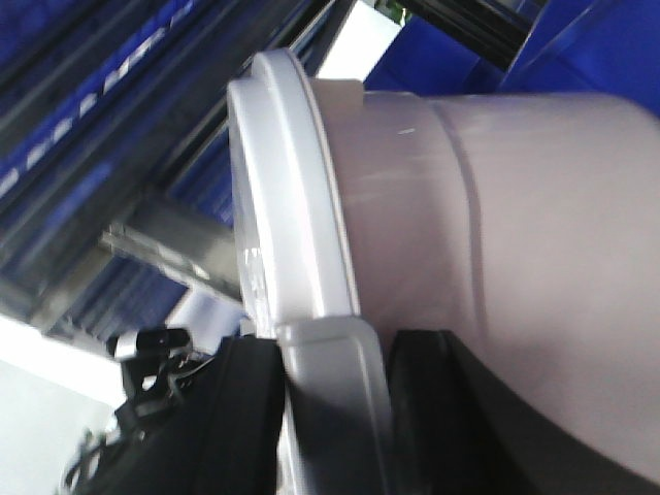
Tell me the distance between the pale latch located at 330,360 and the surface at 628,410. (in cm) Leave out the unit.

9.1

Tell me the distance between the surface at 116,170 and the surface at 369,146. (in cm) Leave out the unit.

48.1

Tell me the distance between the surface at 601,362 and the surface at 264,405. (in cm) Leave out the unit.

9.7

